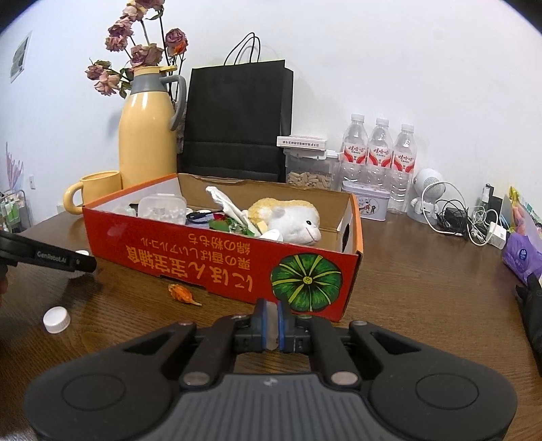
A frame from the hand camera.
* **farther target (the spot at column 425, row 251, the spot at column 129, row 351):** the spot at column 425, row 251
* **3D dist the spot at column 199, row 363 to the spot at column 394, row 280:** 28.9 cm
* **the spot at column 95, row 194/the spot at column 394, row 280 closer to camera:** the spot at column 394, row 280
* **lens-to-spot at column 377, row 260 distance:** 33.9 cm
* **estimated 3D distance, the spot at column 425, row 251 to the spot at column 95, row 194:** 64.4 cm
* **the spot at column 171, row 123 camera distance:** 46.2 cm
